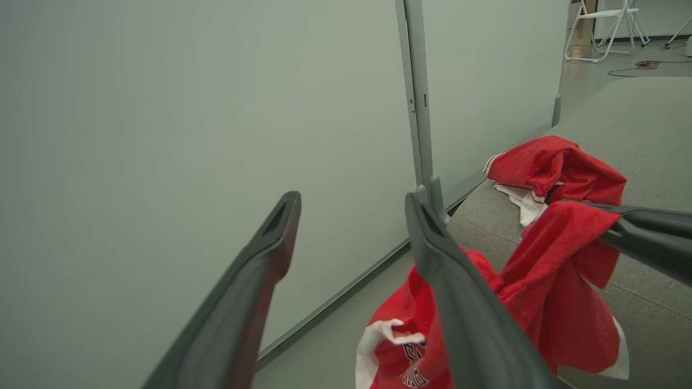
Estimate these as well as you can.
Q: Quick one: depth of the spot at pixel (140, 237)? Report lengths in cm.
A: 42.4
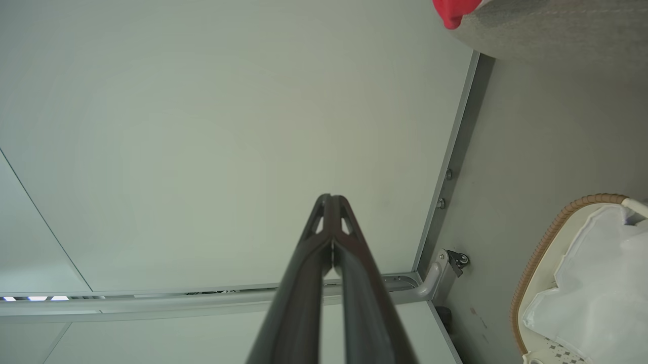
Q: Quick one: depth of the spot at pixel (503, 135)? Report lengths in cm.
A: 59.2
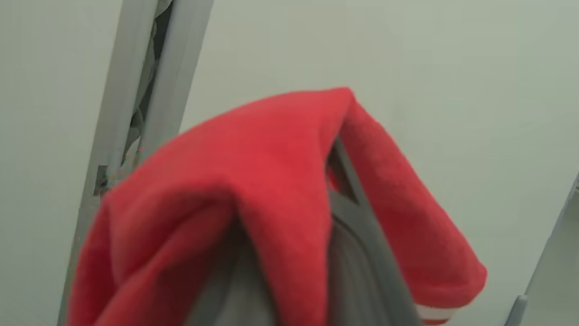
Q: Quick one: depth of the spot at pixel (494, 151)? Report lengths in cm.
A: 81.6
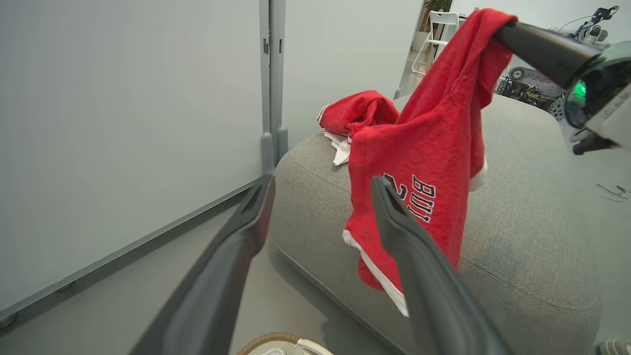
Q: Quick one: depth of the spot at pixel (154, 176)? Report lengths in cm.
A: 53.7
